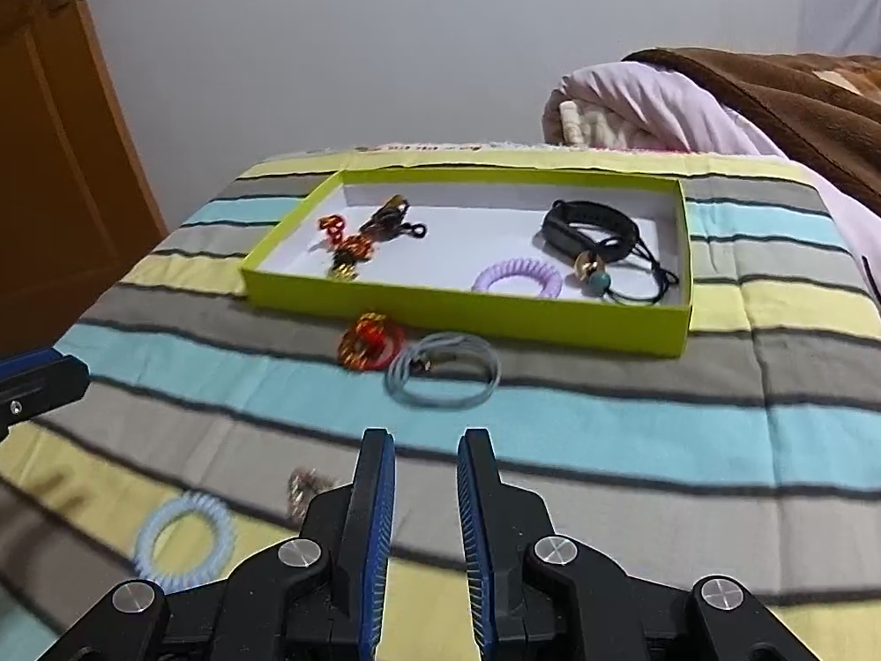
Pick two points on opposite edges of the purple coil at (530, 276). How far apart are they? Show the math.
True size ~ 5.1 cm
Edge pixels: (480, 272), (563, 280)
Size in pixels = sqrt((563 - 480)**2 + (280 - 272)**2) = 83 px
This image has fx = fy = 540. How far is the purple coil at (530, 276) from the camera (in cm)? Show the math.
Distance from the camera = focal length * true size / size in pixels = 540 * 5.1 / 83 = 33.2 cm
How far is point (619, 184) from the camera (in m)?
0.364
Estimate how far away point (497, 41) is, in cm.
127.5
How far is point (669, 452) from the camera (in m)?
0.218
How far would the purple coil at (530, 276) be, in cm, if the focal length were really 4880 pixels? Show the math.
Distance from the camera = focal length * true size / size in pixels = 4880 * 5.1 / 83 = 299.9 cm
